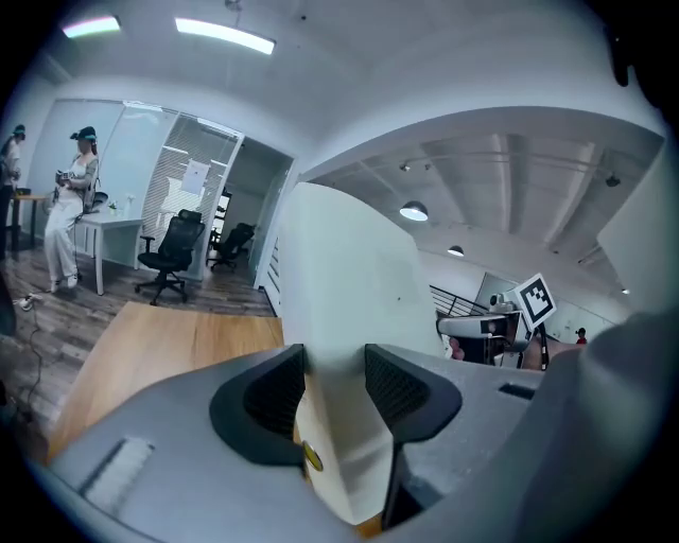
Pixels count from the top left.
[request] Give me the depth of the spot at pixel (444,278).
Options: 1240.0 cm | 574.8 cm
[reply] 574.8 cm
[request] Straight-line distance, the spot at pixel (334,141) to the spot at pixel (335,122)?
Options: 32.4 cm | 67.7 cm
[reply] 67.7 cm
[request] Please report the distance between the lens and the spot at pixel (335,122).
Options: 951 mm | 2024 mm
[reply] 2024 mm
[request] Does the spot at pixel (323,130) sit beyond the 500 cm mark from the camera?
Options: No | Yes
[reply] No
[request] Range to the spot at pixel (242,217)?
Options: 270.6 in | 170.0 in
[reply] 170.0 in
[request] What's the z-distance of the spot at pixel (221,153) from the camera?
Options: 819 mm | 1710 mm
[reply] 1710 mm
